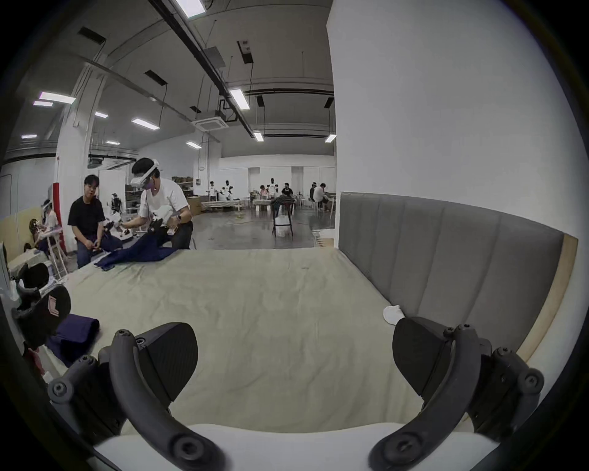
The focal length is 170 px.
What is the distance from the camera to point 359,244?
81.8 centimetres

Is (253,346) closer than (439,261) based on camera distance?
No

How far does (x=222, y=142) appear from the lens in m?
6.686

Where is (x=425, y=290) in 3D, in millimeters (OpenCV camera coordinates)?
(360, 149, 377)

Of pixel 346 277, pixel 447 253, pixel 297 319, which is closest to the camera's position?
pixel 447 253

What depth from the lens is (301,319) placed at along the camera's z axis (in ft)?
1.652

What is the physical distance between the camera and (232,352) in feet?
1.197

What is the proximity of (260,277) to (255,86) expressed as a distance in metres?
5.873

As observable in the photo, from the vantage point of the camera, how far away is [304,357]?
1.186 feet

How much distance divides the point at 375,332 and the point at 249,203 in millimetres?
7299

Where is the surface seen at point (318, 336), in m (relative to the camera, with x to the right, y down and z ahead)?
(0.066, 0.280, 0.432)

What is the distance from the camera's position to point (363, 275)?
77.5 cm

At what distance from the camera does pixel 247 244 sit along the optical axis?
3023 millimetres

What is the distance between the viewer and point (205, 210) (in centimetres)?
703.0

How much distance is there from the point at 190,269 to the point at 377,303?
0.891 m

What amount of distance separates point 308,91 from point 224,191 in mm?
5139

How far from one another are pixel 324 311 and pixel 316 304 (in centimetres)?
4.7

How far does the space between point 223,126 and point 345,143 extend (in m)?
5.494

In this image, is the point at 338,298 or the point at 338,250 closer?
the point at 338,298

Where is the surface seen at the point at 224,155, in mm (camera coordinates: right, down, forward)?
(-3111, -3579, 6821)

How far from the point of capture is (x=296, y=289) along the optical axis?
0.681 meters

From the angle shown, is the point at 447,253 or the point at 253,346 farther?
the point at 253,346

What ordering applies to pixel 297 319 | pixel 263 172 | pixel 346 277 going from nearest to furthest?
pixel 297 319 → pixel 346 277 → pixel 263 172
